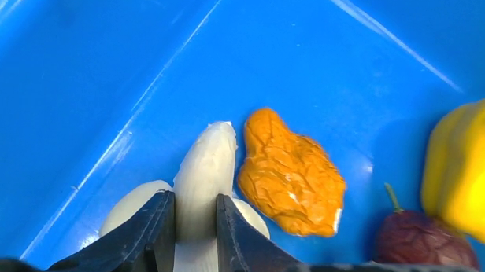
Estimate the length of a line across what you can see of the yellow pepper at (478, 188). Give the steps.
True size: about 8.5 cm
Edge pixels: (478, 101), (478, 240)
Size in the image = 240 - 101 = 139 px
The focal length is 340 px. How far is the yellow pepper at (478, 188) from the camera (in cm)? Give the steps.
Depth = focal length * true size / size in the image = 340 * 8.5 / 139 = 20.8 cm
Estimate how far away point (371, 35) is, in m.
0.253
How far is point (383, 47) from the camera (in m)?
0.253
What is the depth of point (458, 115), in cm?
22.2
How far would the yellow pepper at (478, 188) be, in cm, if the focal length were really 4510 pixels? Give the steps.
Depth = focal length * true size / size in the image = 4510 * 8.5 / 139 = 275.8 cm
